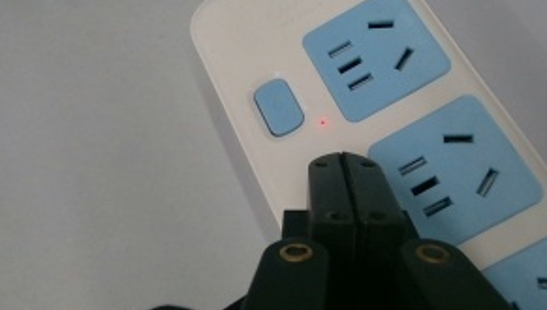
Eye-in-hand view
The Euclidean distance from the small red light located at (322, 123) to point (371, 292) measures 58 millimeters.
The Euclidean distance from point (418, 126) to point (108, 111) measures 130 millimeters.
The Euclidean distance from point (500, 81) to point (87, 256) measures 167 millimeters.
The Euclidean distance from point (502, 224) to point (136, 196) measures 130 millimeters.
Between the small red light located at (322, 123) and point (136, 196), the more distant from the lens is point (136, 196).
The camera's distance to point (502, 224) comes out to 99 millimeters.
The camera's distance to point (500, 81) comes out to 136 millimeters.
